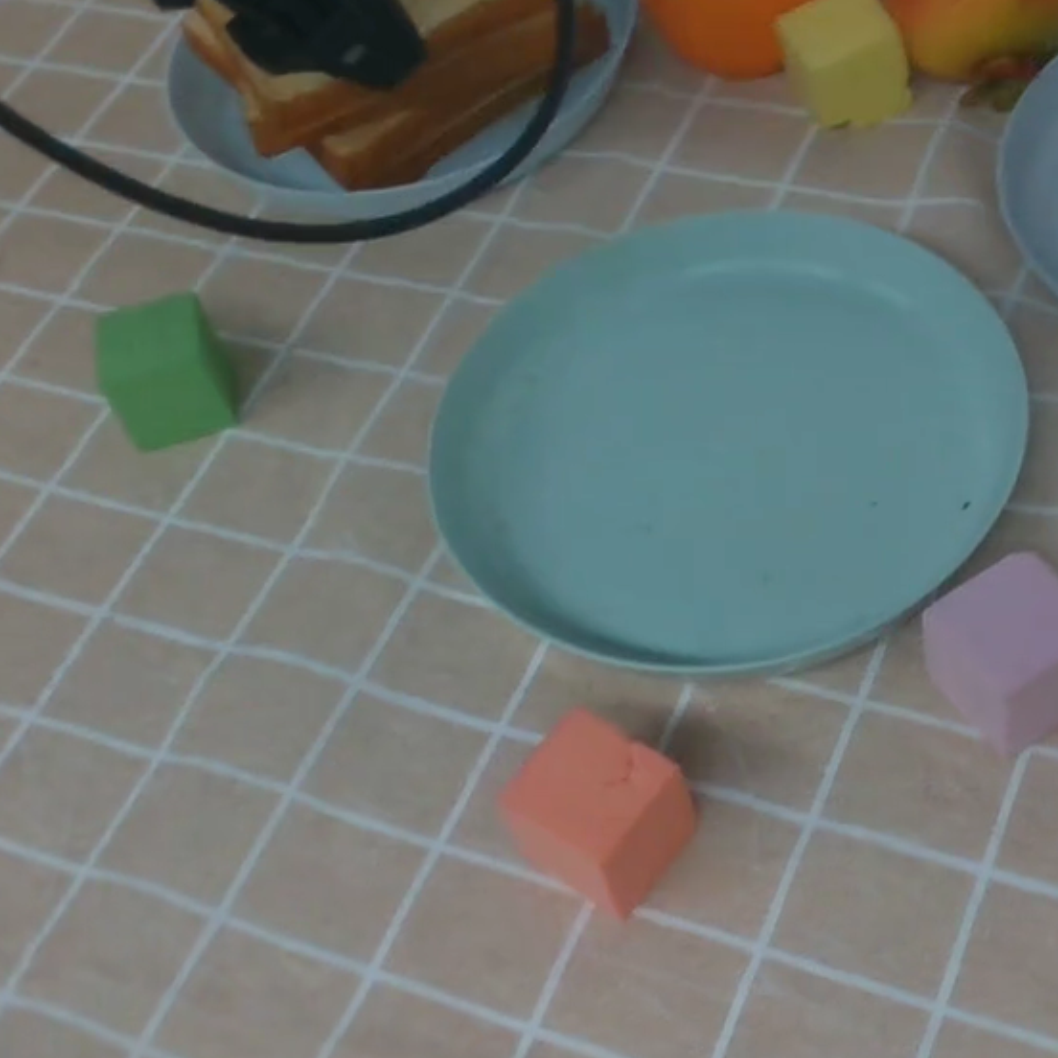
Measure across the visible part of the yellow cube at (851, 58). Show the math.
Actual span: about 4.0 cm
Edge pixels: (793, 85), (900, 36)
Span in the image = sqrt((900 - 793)^2 + (85 - 36)^2) = 118 px
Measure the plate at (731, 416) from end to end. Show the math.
Actual span: about 18.6 cm
Edge pixels: (432, 444), (1024, 444)
Span in the image = 1024 - 432 = 592 px
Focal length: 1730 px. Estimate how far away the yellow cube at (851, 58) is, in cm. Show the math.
Distance from the camera = focal length * actual span / span in the image = 1730 * 4.0 / 118 = 58.6 cm
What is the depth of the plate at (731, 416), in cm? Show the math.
Distance from the camera = focal length * actual span / span in the image = 1730 * 18.6 / 592 = 54.4 cm
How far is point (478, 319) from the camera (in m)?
0.608
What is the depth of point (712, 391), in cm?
56.4
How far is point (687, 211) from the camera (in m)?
0.622
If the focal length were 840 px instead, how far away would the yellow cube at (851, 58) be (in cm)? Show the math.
Distance from the camera = focal length * actual span / span in the image = 840 * 4.0 / 118 = 28.5 cm
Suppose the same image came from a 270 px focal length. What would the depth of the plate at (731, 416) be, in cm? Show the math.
Distance from the camera = focal length * actual span / span in the image = 270 * 18.6 / 592 = 8.5 cm
